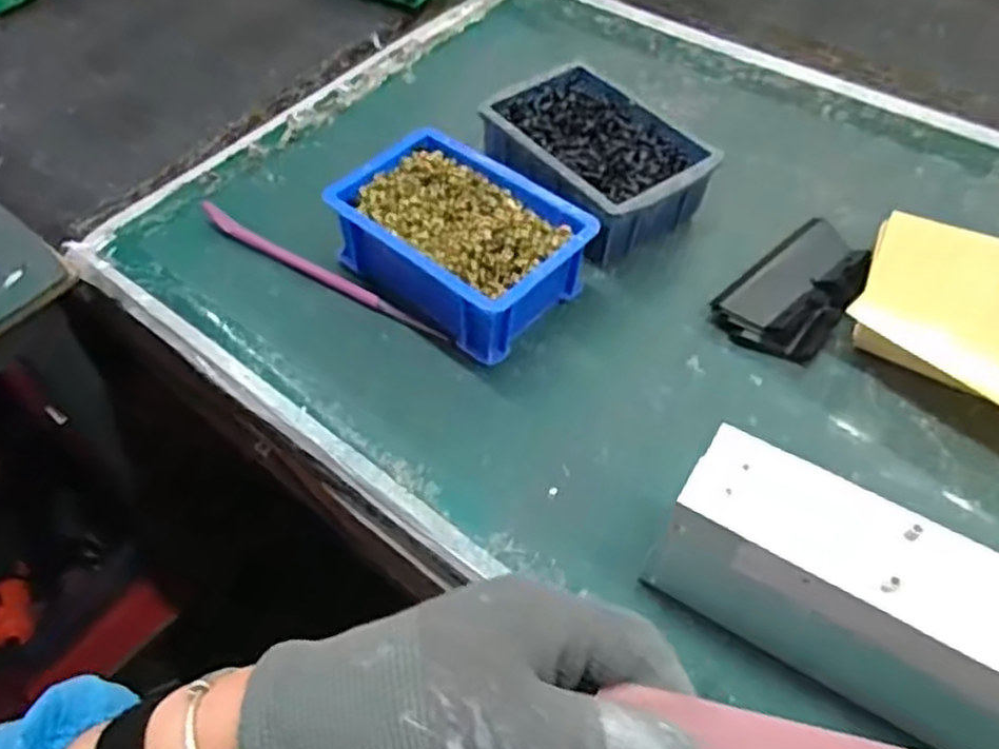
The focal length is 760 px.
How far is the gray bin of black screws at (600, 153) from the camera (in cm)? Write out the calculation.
Edges: (530, 79), (676, 229)
Actual span ≈ 14.3 cm
Apparent span = √((676 - 530)² + (229 - 79)²) = 209 px
Distance = focal length × actual span / apparent span = 760 × 14.3 / 209 = 52.0 cm
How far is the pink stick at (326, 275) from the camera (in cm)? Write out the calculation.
Edges: (201, 206), (450, 345)
Actual span ≈ 18.7 cm
Apparent span = √((450 - 201)² + (345 - 206)²) = 285 px
Distance = focal length × actual span / apparent span = 760 × 18.7 / 285 = 49.9 cm
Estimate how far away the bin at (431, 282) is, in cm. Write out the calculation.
Edges: (356, 168), (554, 307)
Actual span ≈ 15.2 cm
Apparent span = √((554 - 356)² + (307 - 168)²) = 242 px
Distance = focal length × actual span / apparent span = 760 × 15.2 / 242 = 47.7 cm
